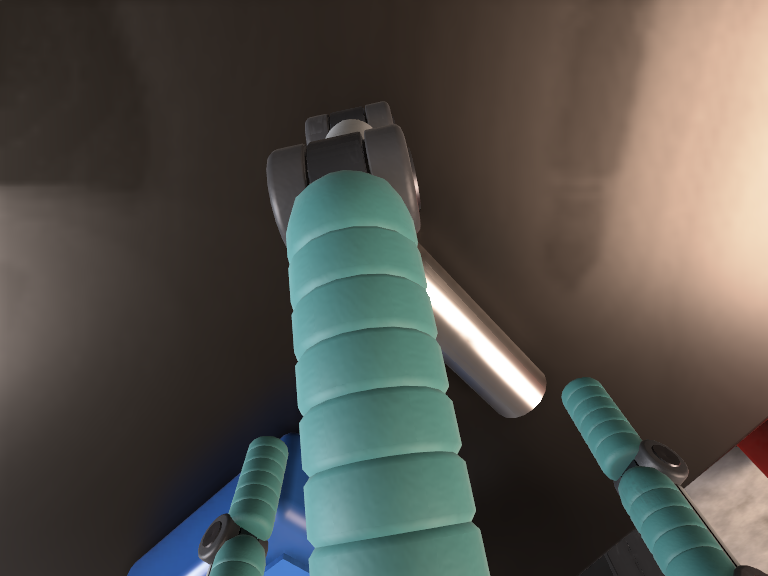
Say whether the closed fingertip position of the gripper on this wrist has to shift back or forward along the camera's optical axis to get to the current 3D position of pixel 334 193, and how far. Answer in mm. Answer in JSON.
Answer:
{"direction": "back", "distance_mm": 121}

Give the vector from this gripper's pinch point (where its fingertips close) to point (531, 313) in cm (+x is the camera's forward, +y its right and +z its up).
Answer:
(6.3, 6.5, 0.8)

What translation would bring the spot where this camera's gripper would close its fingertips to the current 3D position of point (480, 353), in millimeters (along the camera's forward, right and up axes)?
(37, 35, -8)

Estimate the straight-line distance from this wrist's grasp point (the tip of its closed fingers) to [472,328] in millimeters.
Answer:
45

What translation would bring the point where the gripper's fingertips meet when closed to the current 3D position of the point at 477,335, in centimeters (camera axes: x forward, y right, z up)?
(3.5, 3.3, 0.0)

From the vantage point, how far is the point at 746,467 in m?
1.33

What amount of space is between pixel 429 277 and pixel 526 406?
3.21 inches

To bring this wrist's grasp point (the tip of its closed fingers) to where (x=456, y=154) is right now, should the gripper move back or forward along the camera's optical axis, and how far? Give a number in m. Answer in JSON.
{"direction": "forward", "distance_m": 0.027}

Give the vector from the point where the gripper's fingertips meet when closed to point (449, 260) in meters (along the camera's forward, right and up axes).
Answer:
(0.049, 0.023, 0.033)

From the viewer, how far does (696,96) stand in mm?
196

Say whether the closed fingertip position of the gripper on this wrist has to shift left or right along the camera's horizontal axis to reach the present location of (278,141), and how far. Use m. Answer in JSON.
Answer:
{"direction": "left", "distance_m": 0.051}

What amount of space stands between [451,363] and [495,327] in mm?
26

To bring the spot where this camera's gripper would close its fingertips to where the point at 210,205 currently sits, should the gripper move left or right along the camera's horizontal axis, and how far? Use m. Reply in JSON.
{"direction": "left", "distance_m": 0.082}

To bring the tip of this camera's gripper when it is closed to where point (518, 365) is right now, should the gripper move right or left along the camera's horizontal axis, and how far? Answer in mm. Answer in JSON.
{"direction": "right", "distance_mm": 54}

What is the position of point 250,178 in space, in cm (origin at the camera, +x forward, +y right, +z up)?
(20.3, -5.6, 4.6)

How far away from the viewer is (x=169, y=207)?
207 millimetres

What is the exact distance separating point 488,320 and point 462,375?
0.03 m

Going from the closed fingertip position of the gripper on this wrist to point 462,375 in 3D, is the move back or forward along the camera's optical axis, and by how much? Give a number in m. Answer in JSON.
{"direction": "forward", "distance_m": 0.047}

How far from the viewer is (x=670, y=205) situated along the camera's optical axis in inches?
8.50

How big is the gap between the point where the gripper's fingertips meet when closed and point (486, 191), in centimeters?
8.0
